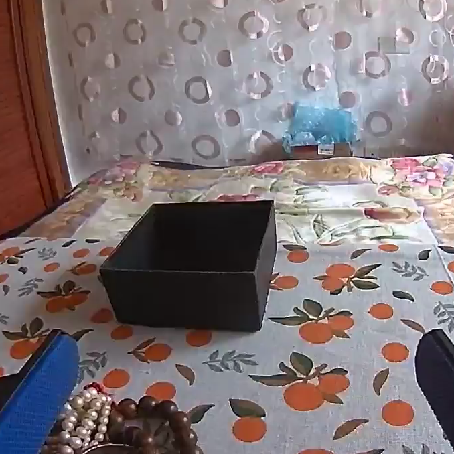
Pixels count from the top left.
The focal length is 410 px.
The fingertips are 5.1 in off the bed.
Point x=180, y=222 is 1.5 in above the bed.
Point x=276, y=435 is 0.0 in above the bed.
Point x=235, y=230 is 1.2 in above the bed.
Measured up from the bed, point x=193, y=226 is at 1.4 in.
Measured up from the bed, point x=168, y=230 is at 1.2 in.
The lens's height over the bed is 8.7 in.
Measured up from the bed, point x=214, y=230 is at 1.2 in.
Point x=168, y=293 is 1.5 in above the bed.
